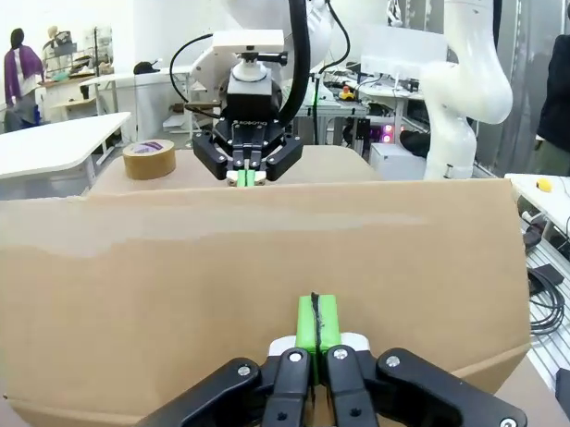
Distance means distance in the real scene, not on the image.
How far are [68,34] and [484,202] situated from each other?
4.81 meters

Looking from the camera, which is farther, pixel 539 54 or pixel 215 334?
pixel 539 54

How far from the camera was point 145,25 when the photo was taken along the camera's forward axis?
3112 millimetres

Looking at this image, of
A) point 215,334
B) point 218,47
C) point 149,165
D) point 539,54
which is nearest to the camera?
point 215,334

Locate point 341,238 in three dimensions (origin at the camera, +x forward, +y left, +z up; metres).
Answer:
(0.156, -0.027, -0.012)

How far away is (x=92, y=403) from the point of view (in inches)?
4.97

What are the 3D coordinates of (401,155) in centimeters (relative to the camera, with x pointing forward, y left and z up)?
(205.7, -74.9, 37.5)

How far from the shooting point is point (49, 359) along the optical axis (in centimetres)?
12.4

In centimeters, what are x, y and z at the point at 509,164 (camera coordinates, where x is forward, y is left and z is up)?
(313.7, -250.7, 56.4)

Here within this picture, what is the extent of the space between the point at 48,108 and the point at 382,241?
14.280 feet

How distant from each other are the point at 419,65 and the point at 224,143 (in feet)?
7.18

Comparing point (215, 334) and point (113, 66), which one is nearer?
point (215, 334)

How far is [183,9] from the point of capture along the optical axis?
10.599ft

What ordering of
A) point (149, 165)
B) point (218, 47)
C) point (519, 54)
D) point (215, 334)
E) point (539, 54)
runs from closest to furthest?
1. point (215, 334)
2. point (218, 47)
3. point (149, 165)
4. point (539, 54)
5. point (519, 54)

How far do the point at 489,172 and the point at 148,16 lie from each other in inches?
167.42

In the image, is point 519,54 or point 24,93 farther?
point 24,93

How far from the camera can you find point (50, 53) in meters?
3.23

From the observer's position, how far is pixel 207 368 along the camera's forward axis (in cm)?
13.6

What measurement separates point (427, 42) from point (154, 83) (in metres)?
3.13

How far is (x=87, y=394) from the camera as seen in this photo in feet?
0.41

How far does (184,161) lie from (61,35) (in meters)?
4.25

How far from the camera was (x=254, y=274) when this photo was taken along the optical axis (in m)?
0.15

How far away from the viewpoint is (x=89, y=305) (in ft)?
0.43
